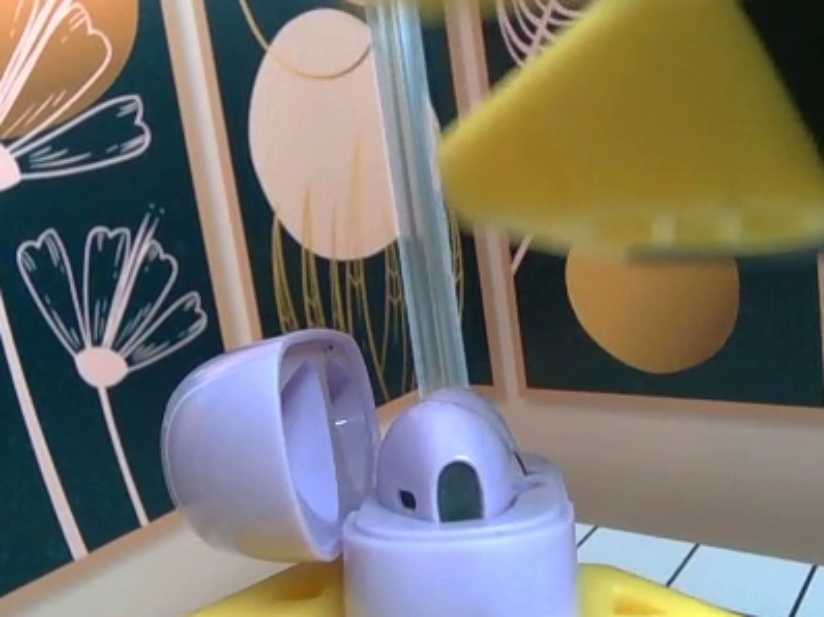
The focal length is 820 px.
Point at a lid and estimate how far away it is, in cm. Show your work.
Pixel: (272, 429)
Edge pixels: (254, 345), (290, 562)
Size in pixels = sqrt((290 - 254)^2 + (562 - 345)^2) = 220 px
Real size: about 1.9 cm
Depth = focal length * real size / size in pixels = 820 * 1.9 / 220 = 7.1 cm
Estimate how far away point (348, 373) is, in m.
0.087
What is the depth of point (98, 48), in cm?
62.0
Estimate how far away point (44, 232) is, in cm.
58.8
